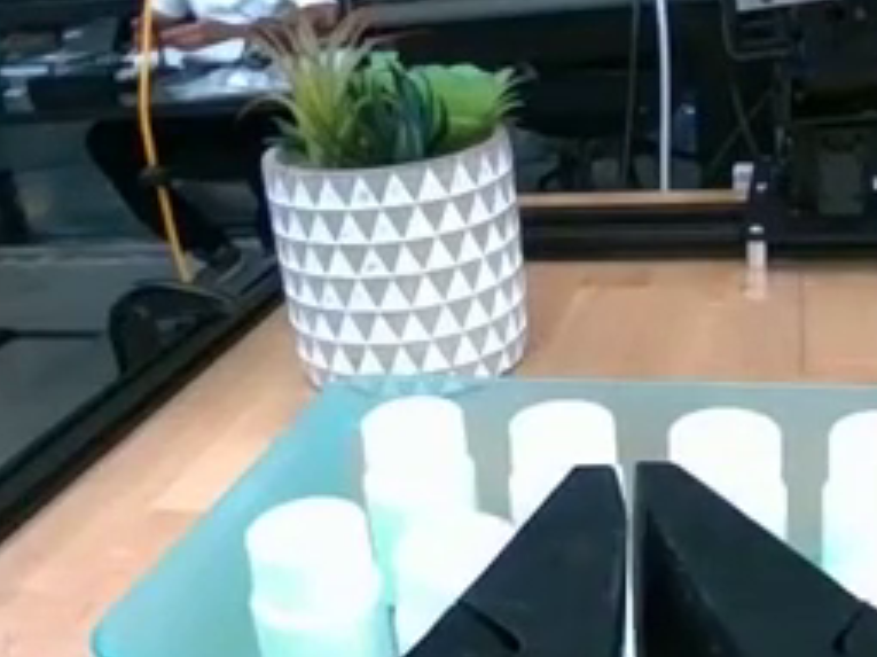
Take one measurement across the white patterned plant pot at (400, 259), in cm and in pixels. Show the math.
Physical size ≈ 12.4 cm
Edges: (281, 270), (521, 252)
Size in the image = sqrt((521 - 281)^2 + (270 - 252)^2) = 241 px
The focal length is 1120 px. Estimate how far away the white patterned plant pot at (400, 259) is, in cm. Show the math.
Distance from the camera = focal length * physical size / size in the image = 1120 * 12.4 / 241 = 57.6 cm
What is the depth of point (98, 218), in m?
3.600
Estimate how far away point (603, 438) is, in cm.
37.3
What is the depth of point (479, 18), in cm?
107.9
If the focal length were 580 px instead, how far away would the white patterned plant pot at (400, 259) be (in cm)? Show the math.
Distance from the camera = focal length * physical size / size in the image = 580 * 12.4 / 241 = 29.8 cm
